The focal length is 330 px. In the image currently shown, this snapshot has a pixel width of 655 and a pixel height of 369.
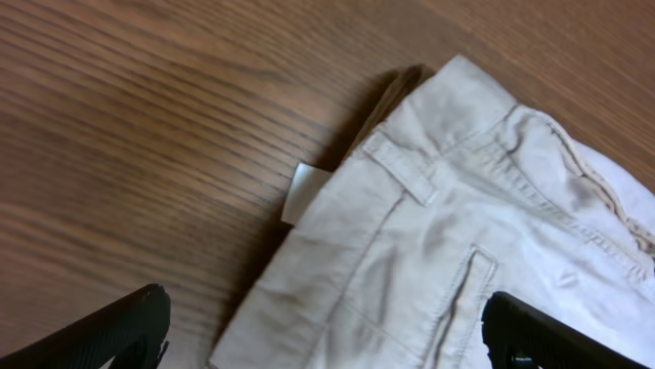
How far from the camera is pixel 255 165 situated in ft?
0.632

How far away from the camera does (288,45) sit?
19.6 cm

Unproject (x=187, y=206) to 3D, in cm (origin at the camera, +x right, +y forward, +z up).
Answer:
(-7.8, 18.4, -1.2)

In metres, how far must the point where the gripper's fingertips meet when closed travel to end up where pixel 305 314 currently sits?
0.092

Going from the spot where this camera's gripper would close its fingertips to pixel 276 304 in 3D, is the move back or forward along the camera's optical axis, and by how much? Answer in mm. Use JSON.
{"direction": "forward", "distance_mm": 83}

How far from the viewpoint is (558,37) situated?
0.805 feet

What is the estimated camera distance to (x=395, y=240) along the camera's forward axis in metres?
0.191

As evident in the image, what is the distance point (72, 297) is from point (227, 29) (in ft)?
0.545

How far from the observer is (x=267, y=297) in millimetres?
178

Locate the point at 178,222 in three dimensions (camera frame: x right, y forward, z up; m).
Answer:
(-0.083, 0.183, -0.021)

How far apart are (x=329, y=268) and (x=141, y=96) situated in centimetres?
13.6

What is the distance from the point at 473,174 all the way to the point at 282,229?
0.120m

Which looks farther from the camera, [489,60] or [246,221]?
[489,60]

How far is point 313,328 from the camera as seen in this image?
180 mm

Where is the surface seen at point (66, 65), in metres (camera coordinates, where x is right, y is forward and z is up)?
(-0.134, 0.168, 0.061)

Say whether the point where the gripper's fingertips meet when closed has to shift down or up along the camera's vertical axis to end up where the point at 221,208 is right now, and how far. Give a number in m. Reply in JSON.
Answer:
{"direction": "up", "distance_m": 0.021}

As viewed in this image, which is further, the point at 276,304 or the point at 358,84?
the point at 358,84

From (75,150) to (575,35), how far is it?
342mm

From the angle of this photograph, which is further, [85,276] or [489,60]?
[489,60]

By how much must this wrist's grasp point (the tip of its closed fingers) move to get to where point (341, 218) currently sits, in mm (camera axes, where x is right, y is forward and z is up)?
(8, 88, 15)

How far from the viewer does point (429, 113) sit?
0.616 feet

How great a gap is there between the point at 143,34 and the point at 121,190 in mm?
84

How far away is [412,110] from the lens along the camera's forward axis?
7.32 inches

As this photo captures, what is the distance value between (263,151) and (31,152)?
115mm

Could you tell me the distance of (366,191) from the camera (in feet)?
0.610
